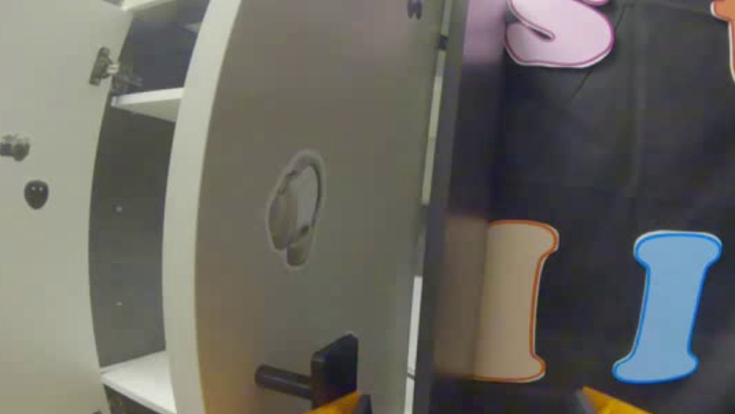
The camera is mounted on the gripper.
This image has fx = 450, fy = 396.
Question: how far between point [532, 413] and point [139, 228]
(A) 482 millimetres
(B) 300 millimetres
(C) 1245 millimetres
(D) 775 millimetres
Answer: D

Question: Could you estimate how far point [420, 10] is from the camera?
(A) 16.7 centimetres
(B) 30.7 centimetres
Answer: B

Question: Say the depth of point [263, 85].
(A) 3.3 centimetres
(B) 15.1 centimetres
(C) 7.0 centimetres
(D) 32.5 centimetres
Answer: B

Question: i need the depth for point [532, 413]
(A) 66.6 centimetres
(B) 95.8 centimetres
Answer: A

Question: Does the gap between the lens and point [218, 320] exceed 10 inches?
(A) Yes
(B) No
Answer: B

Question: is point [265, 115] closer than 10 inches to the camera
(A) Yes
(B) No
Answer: A

